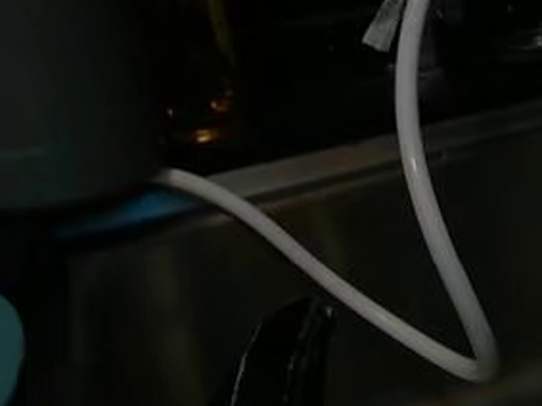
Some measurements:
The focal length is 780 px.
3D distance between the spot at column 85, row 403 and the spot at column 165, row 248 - 134 millimetres
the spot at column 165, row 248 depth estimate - 444 millimetres
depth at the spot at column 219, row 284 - 457 millimetres
